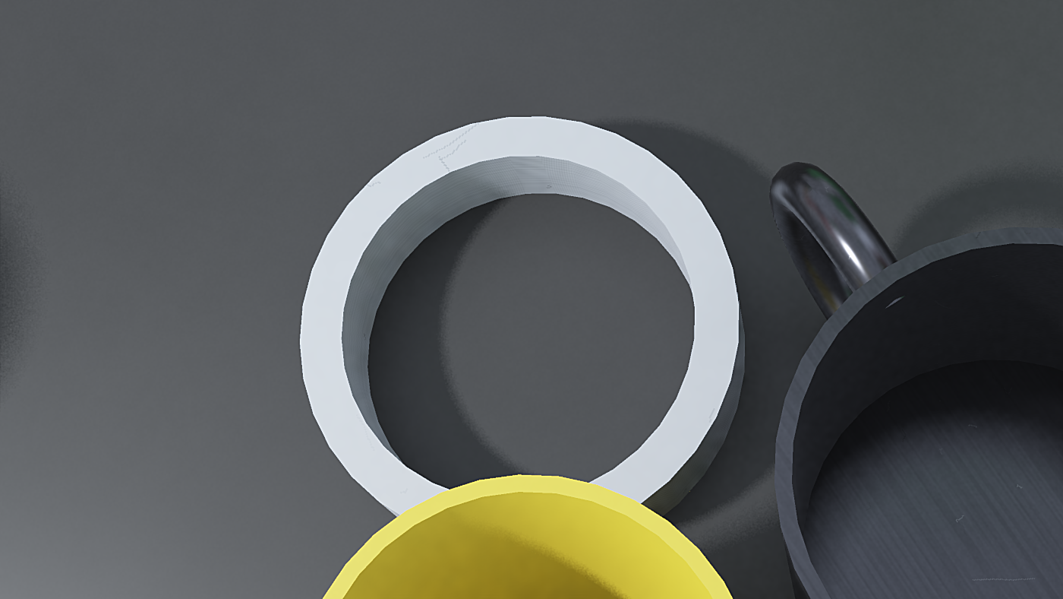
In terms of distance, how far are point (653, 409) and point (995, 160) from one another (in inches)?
3.69

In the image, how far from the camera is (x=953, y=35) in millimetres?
447

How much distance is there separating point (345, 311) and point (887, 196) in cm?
12.3

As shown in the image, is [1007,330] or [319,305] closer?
[1007,330]

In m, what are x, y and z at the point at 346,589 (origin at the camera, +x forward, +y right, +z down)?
(0.341, -0.032, 0.050)

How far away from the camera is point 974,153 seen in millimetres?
438

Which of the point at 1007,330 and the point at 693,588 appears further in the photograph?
the point at 1007,330

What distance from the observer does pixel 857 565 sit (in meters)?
0.412

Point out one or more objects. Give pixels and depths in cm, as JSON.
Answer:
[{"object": "mug", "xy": [921, 409], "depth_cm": 41.9}]

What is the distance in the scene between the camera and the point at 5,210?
471 mm

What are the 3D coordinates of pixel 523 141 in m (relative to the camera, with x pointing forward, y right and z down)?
(0.430, -0.002, -0.034)

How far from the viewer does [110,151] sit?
0.472 metres

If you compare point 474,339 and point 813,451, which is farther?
point 474,339

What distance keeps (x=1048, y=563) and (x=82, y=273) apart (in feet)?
0.748

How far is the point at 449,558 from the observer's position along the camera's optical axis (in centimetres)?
36.2

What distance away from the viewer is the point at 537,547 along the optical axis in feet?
1.211

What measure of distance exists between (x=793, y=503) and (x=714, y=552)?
85 millimetres

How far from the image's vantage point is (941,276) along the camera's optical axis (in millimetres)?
357
